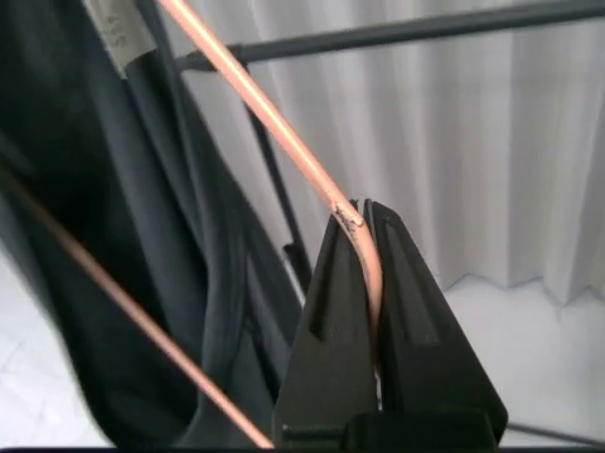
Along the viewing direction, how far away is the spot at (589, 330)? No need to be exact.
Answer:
It's about 48in away.
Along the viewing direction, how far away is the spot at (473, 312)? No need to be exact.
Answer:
It's about 55in away.
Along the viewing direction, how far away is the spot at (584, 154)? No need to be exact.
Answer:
It's about 39in away.
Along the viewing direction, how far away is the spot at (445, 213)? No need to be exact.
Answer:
It's about 52in away.
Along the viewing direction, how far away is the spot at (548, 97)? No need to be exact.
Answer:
It's about 38in away.
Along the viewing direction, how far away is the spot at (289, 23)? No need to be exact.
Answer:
It's about 43in away.
